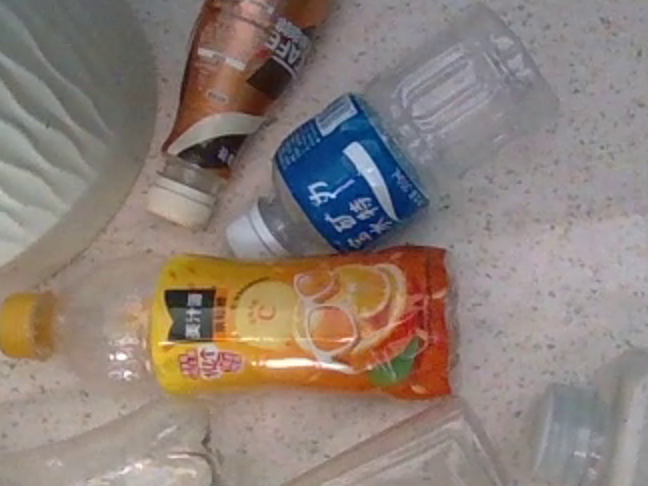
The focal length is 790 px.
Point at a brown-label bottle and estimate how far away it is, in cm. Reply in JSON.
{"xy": [245, 35], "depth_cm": 37.6}
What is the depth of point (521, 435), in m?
0.349
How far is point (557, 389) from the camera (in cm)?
31.9
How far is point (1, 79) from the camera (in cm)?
27.5
